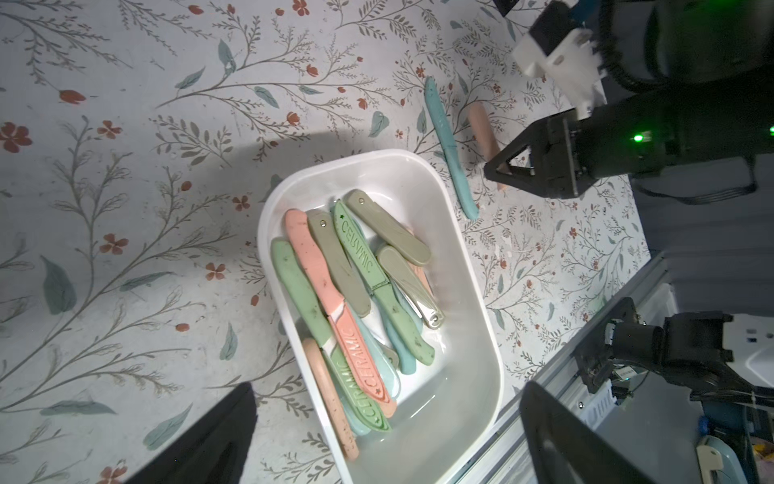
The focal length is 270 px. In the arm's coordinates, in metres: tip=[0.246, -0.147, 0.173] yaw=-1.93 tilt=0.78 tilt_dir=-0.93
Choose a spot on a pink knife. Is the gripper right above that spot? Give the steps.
Pink knife: at (296, 222)
Going straight down, the gripper lands at: (305, 336)
Gap right in the image: about -0.010 m
Gap up in the image: about 0.086 m
Image right, in the arm's axes = (cos(yaw), sin(yaw)) = (cos(-1.93), sin(-1.93)) = (-0.352, -0.936)
Image up, in the arm's axes = (-sin(yaw), cos(yaw)) = (0.936, -0.352)
Move = gap right * image right + gap up * image up = -0.010 * (-0.352, -0.936) + 0.086 * (0.936, -0.352) = (0.084, -0.021) m
Goal = tip + move = (0.246, -0.147) + (0.084, -0.021) = (0.330, -0.168) m
Distance to move = sqrt(0.084^2 + (-0.021)^2) = 0.087 m
Lined up (within 0.02 m)? 0.087 >= 0.02, so no
